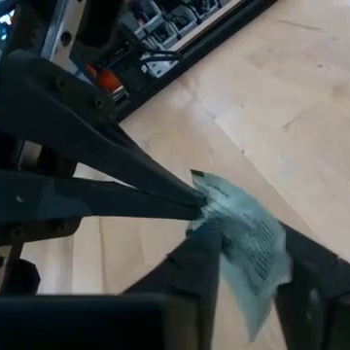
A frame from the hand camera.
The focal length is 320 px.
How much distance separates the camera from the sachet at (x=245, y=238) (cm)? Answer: 9.5 cm
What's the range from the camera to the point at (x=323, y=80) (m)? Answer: 0.322 m
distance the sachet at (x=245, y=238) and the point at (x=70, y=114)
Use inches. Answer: 3.0 in
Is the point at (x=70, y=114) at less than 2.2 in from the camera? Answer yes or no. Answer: no
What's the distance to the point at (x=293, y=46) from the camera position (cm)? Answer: 40.4 cm
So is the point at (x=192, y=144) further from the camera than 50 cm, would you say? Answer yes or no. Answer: no
